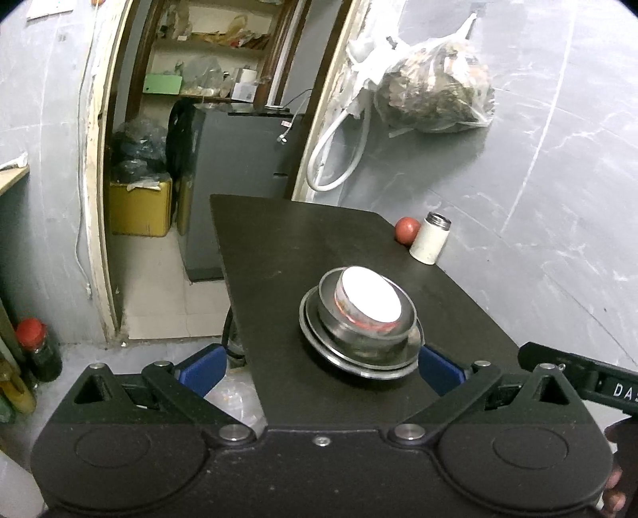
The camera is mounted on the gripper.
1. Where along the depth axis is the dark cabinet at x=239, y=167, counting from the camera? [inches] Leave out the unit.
47.6
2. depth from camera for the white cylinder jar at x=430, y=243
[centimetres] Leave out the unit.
62.9
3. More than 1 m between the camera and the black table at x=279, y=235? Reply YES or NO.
NO
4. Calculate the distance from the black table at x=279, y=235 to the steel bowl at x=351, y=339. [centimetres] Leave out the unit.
30.7
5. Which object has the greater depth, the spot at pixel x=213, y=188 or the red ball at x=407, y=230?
spot at pixel x=213, y=188
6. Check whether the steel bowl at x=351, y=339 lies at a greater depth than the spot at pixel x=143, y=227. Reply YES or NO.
NO
